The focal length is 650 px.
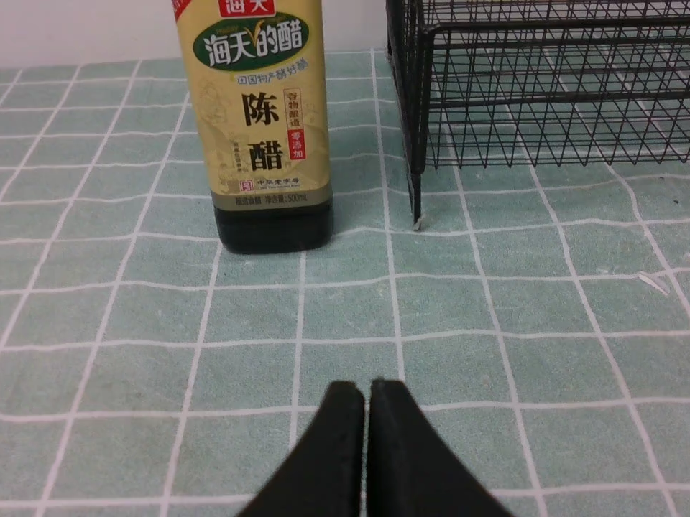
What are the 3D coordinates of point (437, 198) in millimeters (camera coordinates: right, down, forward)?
(58, -38, 405)

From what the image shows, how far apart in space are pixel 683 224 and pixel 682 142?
90mm

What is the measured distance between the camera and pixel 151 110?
500mm

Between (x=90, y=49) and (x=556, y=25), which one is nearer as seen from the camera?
(x=556, y=25)

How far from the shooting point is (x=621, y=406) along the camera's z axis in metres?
0.282

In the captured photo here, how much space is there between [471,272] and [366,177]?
11.0cm

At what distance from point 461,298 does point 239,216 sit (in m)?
0.124

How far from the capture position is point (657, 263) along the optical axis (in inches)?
13.92

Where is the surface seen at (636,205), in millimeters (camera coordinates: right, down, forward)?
(177, -32, 395)

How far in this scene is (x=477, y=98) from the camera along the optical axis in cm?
49.1

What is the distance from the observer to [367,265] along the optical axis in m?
0.356

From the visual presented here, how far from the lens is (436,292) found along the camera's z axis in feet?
1.113

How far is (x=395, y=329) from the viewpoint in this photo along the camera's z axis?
1.046 ft

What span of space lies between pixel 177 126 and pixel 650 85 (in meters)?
0.368

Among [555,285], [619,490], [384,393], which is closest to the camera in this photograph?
[384,393]

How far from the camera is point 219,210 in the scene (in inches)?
13.39

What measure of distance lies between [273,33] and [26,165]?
0.244 metres

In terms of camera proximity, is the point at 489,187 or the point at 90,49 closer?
the point at 489,187

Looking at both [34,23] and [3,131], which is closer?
[3,131]

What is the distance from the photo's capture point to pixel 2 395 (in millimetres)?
290

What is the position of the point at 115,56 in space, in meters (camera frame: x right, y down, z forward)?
(-0.200, -0.176, 0.573)

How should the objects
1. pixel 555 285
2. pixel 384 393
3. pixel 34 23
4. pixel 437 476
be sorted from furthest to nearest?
pixel 34 23, pixel 555 285, pixel 384 393, pixel 437 476

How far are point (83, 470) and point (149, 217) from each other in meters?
0.173
